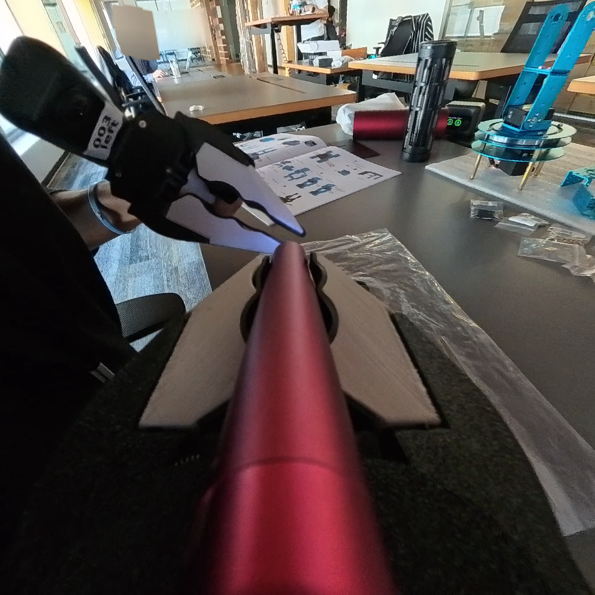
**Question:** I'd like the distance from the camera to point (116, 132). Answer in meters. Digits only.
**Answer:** 0.207

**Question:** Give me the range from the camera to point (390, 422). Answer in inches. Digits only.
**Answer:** 2.6

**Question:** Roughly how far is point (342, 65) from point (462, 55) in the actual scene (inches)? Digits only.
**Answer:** 39.0

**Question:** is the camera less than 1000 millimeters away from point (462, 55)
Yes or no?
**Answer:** no

